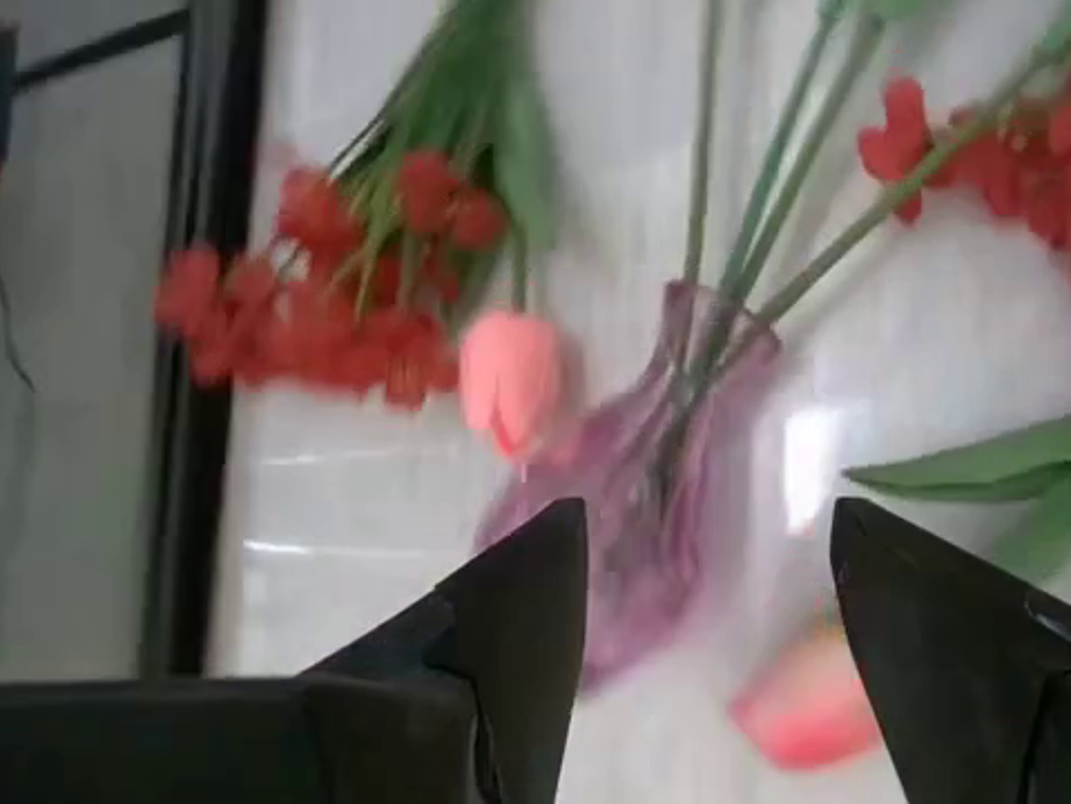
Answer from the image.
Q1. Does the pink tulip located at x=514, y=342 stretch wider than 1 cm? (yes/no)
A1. yes

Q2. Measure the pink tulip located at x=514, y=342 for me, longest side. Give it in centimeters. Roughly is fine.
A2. Roughly 4 cm at its longest.

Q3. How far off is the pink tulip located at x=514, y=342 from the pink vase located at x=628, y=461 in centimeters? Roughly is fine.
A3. Straight line: 5 cm.

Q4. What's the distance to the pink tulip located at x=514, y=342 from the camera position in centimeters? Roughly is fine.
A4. Roughly 22 cm.

